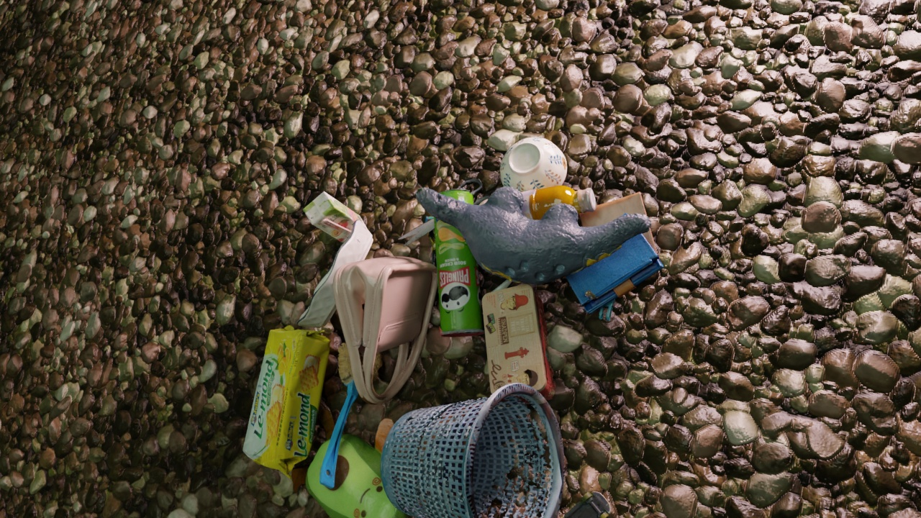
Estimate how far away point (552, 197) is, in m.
1.021
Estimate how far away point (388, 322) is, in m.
0.990
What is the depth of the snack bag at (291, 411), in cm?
110.7
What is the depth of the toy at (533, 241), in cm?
99.2
